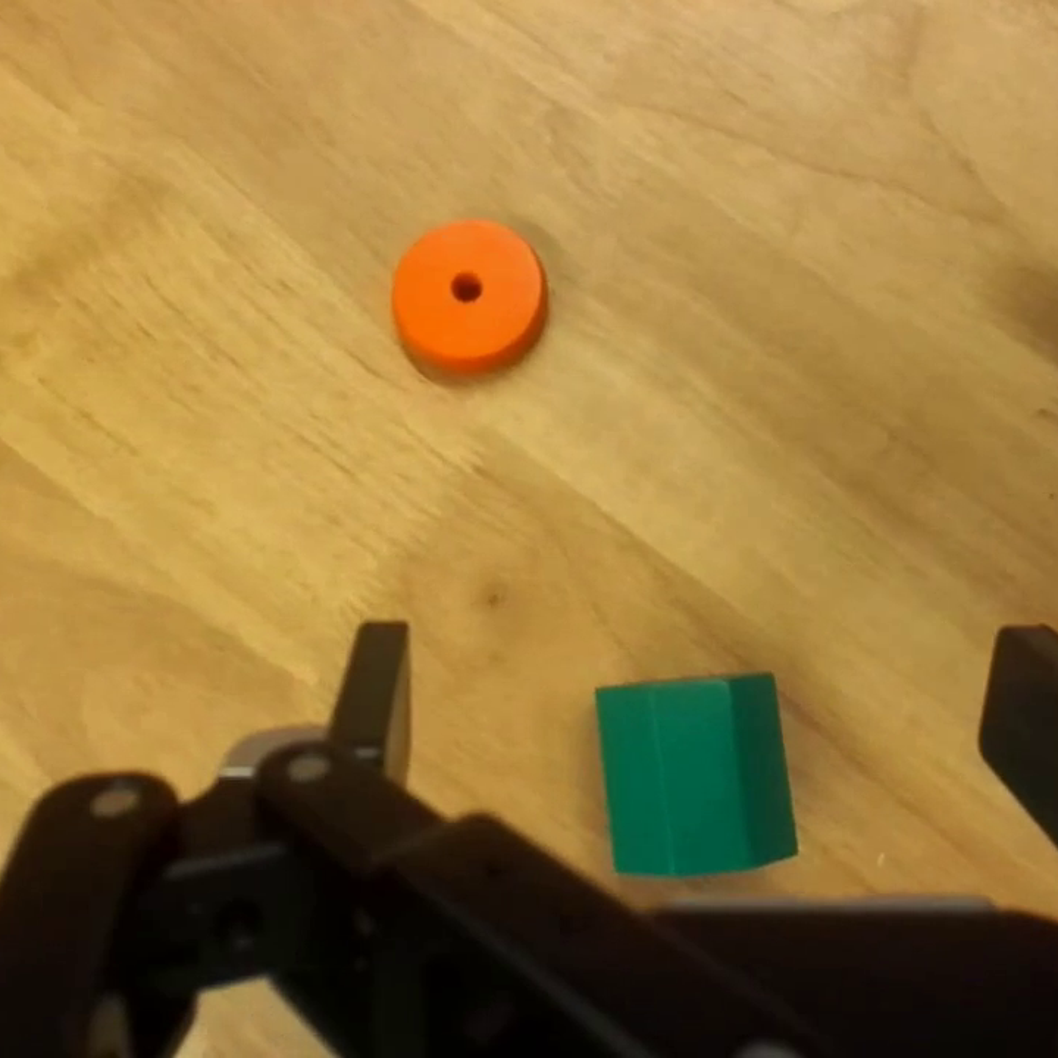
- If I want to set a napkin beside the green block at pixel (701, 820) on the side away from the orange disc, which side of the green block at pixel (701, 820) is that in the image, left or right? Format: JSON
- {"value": "right"}
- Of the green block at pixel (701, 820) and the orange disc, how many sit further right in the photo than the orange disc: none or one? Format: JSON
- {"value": "one"}
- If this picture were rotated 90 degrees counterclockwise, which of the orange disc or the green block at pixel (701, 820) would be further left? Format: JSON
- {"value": "the orange disc"}
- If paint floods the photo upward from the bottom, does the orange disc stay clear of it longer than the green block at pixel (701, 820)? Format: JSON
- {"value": "yes"}
